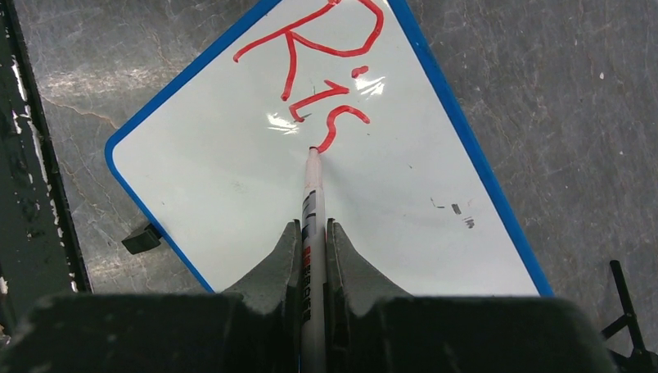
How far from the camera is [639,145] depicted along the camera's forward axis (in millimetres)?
446

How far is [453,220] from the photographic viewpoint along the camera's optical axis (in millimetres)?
179

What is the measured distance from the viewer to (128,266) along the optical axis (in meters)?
0.263

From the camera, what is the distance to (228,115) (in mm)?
190

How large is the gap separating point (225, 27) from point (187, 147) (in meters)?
0.121

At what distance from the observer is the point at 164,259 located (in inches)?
10.66

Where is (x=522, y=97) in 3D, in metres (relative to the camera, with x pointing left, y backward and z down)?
(-0.205, -0.379, -0.095)

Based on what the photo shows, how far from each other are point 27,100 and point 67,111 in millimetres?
24

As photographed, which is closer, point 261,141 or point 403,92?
point 403,92

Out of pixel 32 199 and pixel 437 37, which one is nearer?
pixel 32 199

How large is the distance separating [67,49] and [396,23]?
0.232m

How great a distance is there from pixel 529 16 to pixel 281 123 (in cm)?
33.5

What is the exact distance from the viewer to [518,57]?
14.70 inches

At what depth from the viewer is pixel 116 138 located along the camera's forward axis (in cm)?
22.0

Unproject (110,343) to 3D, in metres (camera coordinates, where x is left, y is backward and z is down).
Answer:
(0.019, -0.030, 0.014)

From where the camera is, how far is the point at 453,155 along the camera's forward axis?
16.5cm

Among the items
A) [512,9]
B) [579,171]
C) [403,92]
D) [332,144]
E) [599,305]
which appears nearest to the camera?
[403,92]

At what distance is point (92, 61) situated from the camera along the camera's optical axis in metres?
0.246

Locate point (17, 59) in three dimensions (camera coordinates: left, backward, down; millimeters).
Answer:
(210, -232, -85)

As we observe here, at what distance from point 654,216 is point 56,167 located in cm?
65.6

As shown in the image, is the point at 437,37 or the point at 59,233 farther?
the point at 437,37

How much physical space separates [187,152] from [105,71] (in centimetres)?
10.6

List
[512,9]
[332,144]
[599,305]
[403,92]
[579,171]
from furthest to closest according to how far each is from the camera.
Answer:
[599,305] > [579,171] > [512,9] > [332,144] > [403,92]
